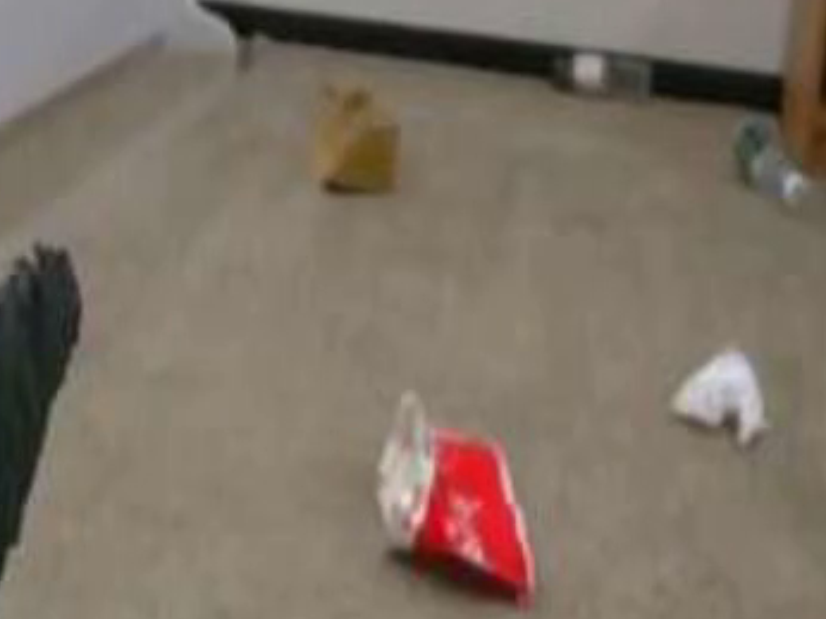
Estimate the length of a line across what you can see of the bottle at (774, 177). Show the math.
Physical size: about 14.0 cm
Opposite edges: (742, 125), (792, 207)
Size in pixels = sqrt((792 - 742)^2 + (207 - 125)^2) = 96 px
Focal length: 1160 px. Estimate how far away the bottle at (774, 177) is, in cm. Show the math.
Distance = focal length * physical size / size in pixels = 1160 * 14.0 / 96 = 169.2 cm
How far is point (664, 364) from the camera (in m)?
1.136
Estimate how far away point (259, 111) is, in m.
1.752
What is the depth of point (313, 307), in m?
1.188
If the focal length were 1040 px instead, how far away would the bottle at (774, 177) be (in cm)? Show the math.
Distance = focal length * physical size / size in pixels = 1040 * 14.0 / 96 = 151.7 cm
